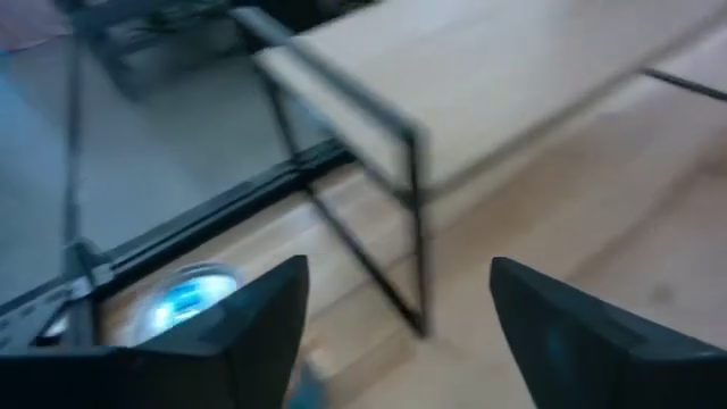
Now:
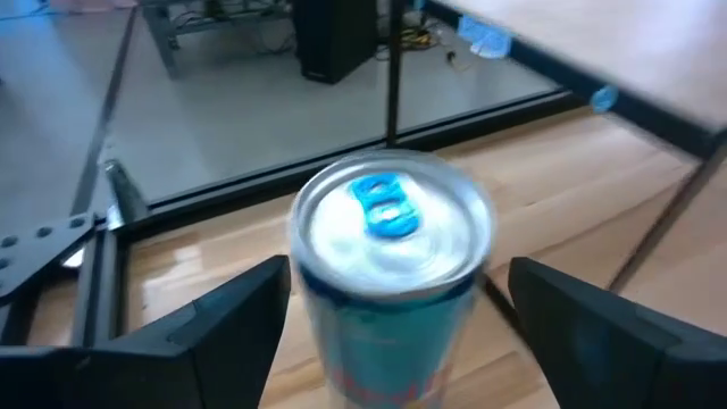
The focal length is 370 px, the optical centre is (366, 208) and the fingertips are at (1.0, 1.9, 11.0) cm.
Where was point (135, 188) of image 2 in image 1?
[98, 255]
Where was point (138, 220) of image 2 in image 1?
[104, 283]
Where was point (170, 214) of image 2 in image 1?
[132, 269]
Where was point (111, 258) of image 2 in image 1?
[87, 318]
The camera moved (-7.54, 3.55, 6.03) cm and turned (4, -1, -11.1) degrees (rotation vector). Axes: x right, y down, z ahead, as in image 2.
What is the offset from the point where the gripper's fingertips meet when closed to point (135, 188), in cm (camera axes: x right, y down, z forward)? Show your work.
Match in image 1: (98, 255)
Lens distortion: small
Without the rotation = (98, 255) rotated by (-4, 1, 11.1) degrees = (100, 229)
Parallax in y = 229 - 188 = 41 px
Pixels from centre = 229 - 208 = 21 px
Depth = (focal length * move down - pixels from centre * move ahead) / parallax = (370 * 3.55 - 21 * 6.03) / 41 = (1313.5 - 126.63) / 41 = 1186.87 / 41 = 28.9 cm
Right of the camera: about -18.3 cm
Down from the camera: about -1.6 cm
From the fingertips = (right, down, depth) - fingertips = (-18.3, -1.6, 28.9) - (1.0, 1.9, 11.0) = (-19.3, -3.5, 17.9) cm
If I closed now, would that point be between the fingertips? no
